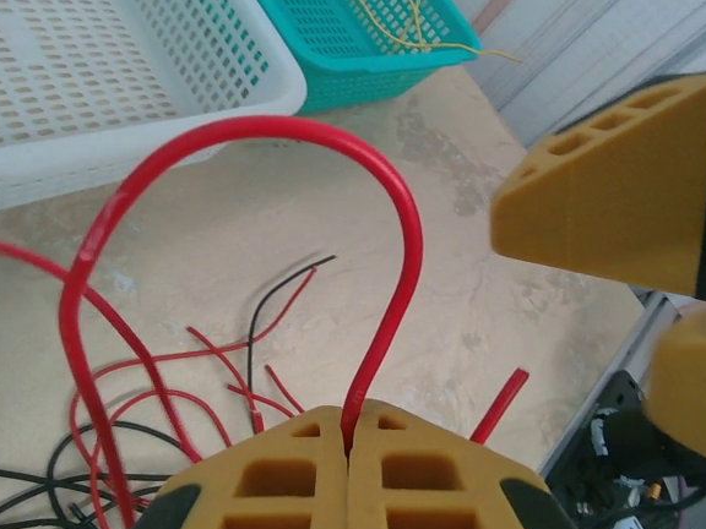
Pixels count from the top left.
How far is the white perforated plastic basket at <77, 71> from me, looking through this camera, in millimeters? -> 360
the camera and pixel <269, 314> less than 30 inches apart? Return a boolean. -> True
